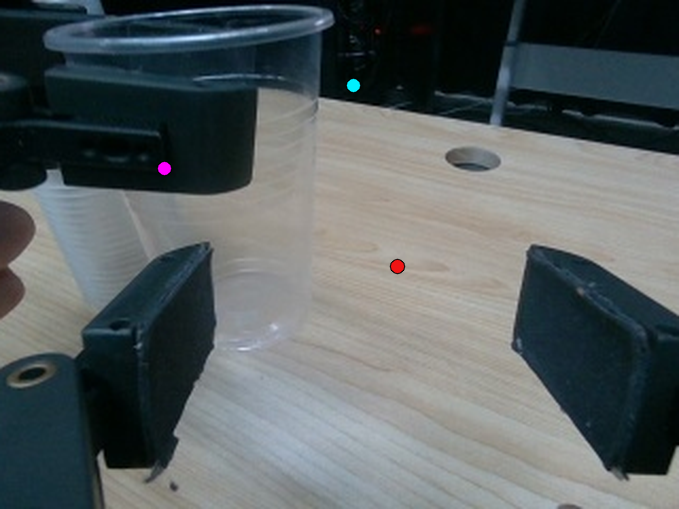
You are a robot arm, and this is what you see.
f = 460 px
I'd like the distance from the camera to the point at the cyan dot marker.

~1905 mm.

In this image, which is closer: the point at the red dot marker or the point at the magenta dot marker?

The point at the magenta dot marker.

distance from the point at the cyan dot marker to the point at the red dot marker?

~1743 mm.

